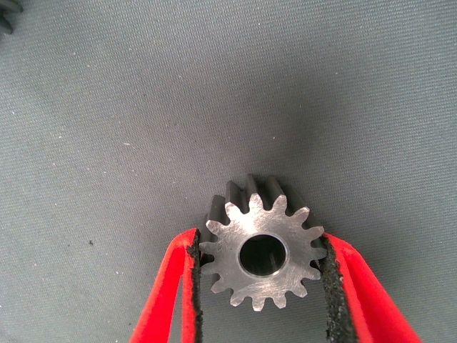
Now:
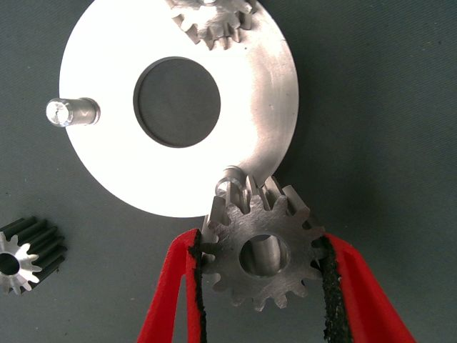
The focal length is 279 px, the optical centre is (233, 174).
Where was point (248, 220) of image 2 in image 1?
moved
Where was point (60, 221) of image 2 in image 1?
out of view
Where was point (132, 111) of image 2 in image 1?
out of view
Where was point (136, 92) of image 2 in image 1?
out of view
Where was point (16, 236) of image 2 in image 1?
out of view
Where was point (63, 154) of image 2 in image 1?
out of view
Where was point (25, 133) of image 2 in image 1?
out of view
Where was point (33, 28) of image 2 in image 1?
out of view
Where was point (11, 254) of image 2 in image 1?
out of view
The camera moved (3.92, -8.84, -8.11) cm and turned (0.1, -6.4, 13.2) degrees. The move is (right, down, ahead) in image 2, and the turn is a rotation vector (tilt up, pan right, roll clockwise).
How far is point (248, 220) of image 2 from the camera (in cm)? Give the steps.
Match in image 1: it moved, so can't triangulate
Depth by eye: about 8.5 cm
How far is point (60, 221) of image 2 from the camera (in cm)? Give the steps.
Match in image 1: out of view, so can't triangulate
Depth by eye: about 18.1 cm
